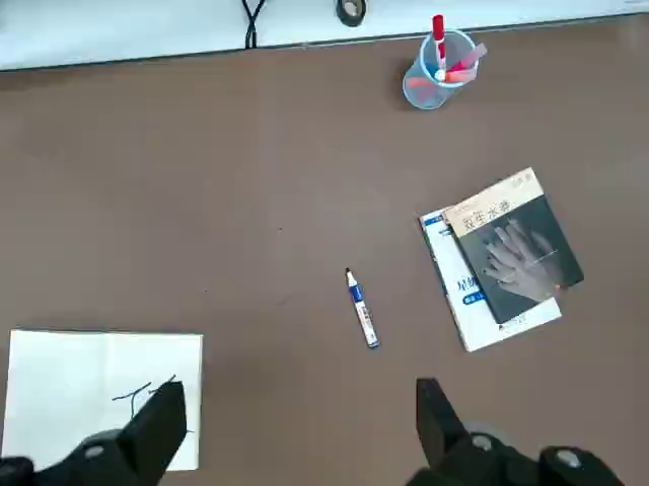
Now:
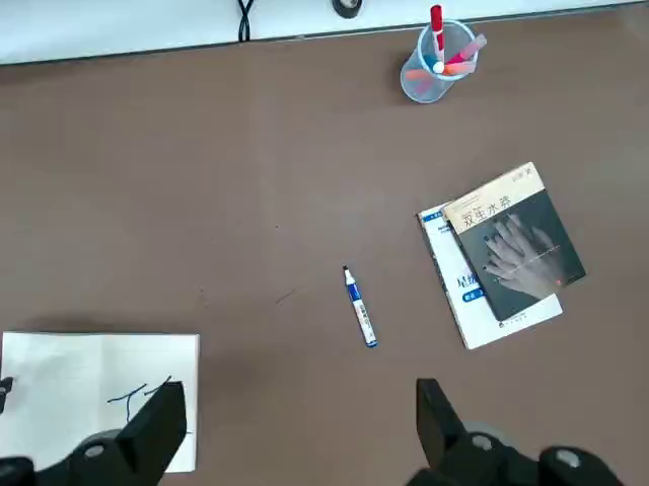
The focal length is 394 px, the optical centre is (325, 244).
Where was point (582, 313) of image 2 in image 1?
[581, 317]
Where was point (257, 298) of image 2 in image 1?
[260, 299]
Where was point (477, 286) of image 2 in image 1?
[477, 288]
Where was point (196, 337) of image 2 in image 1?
[200, 337]
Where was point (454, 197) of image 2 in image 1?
[455, 202]
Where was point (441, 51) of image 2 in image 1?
[443, 59]
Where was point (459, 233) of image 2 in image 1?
[460, 237]
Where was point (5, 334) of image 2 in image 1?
[12, 332]
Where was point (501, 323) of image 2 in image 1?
[501, 326]
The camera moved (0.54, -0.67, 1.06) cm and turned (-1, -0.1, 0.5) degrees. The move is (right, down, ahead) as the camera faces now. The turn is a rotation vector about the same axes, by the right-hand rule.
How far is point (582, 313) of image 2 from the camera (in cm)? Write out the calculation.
Same point in image 1: (581, 317)
Lens distortion: small
Without the rotation = (581, 317) rotated by (1, 0.1, -0.5) degrees = (582, 308)
Shift in y = 308 − 313 = -5 px, too small to triangulate
Depth by eye ≈ 66.0 cm
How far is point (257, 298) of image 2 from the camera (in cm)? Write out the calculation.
Same point in image 1: (260, 299)
Lens distortion: small
Without the rotation = (260, 299) rotated by (1, 0.1, -0.5) degrees = (261, 293)
Shift in y = 293 − 298 = -5 px, too small to triangulate
Depth by eye ≈ 62.5 cm
